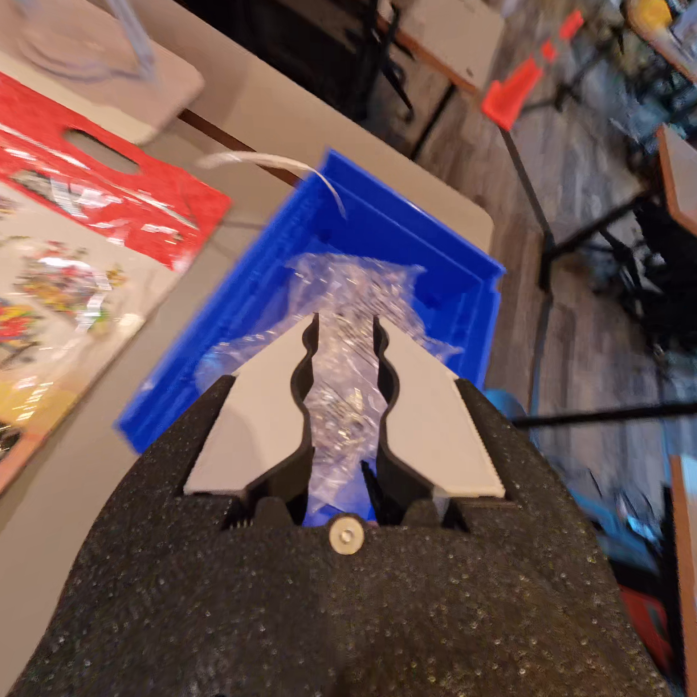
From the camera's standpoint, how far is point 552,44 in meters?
2.046

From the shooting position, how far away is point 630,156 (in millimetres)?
3253

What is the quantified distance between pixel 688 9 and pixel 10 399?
185.71 inches

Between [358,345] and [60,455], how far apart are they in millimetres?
243

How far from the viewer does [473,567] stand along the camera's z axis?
0.156ft

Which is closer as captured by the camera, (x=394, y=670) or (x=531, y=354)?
(x=394, y=670)

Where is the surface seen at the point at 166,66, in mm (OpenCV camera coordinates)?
(-222, -342, 356)

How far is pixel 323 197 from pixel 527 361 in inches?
72.08

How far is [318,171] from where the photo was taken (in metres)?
0.272

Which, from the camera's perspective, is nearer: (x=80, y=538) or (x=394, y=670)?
(x=394, y=670)

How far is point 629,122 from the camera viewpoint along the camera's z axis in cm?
356.3

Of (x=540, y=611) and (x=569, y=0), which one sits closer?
(x=540, y=611)

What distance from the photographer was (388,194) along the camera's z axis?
0.944 ft

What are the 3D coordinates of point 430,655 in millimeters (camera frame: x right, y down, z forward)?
(11, 41, 39)

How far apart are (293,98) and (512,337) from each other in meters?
1.747

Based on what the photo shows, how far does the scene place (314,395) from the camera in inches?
9.17

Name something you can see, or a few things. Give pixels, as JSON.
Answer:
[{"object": "blue bin", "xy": [264, 301]}]

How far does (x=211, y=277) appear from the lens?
0.988ft
